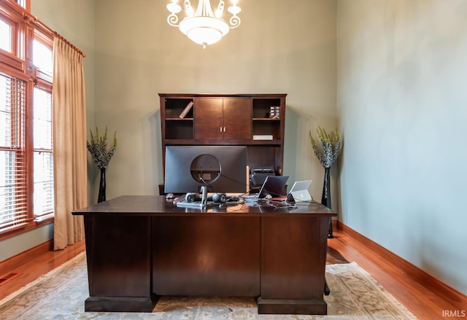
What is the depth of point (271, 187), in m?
2.19
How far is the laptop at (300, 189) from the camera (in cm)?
221.9
